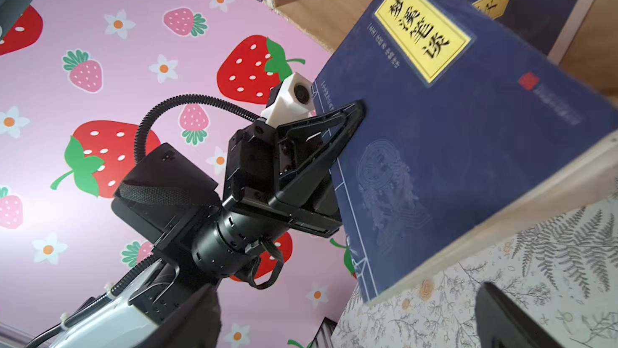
Which way should I jog the tool to line it up with the navy book at pixel (x=480, y=130), left or right?
right
Which way should I jog the tool to line it up with the yellow label at pixel (x=424, y=32), left or right?
right
What's the distance from my viewpoint to the yellow label at pixel (x=424, y=32)?
175 millimetres
